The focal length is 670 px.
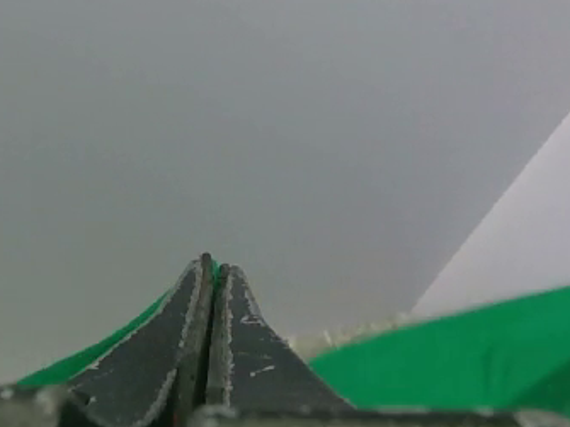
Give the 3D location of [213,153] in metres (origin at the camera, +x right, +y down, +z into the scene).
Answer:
(-0.067, -0.056, 0.622)

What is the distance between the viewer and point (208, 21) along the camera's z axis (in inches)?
20.21

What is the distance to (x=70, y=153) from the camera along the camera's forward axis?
53.6 centimetres

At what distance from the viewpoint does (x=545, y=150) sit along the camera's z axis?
93.2 cm

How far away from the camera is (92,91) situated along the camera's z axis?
503 mm

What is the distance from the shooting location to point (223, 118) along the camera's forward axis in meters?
0.595

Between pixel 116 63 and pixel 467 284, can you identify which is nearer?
pixel 116 63

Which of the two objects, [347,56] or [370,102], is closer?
[347,56]

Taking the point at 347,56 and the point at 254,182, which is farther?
the point at 254,182

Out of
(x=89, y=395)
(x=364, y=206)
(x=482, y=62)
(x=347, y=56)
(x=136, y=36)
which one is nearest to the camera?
(x=89, y=395)

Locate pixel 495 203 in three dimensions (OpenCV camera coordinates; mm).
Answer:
(309, -16, 996)

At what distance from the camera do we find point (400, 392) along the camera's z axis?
1.299ft

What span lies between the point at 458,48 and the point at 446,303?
0.496 metres

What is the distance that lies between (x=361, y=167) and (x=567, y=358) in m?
0.364

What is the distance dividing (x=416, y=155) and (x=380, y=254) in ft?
0.603

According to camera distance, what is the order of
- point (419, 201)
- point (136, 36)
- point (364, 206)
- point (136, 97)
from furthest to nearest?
point (419, 201)
point (364, 206)
point (136, 97)
point (136, 36)

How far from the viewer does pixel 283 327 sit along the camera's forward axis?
946 millimetres

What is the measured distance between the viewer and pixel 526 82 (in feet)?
2.639

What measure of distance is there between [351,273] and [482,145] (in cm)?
24.2

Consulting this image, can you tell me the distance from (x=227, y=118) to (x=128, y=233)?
5.97 inches

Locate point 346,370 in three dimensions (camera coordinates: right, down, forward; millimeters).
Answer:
(35, 89, 386)

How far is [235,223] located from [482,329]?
0.341 metres

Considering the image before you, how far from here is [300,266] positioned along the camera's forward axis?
0.849 metres
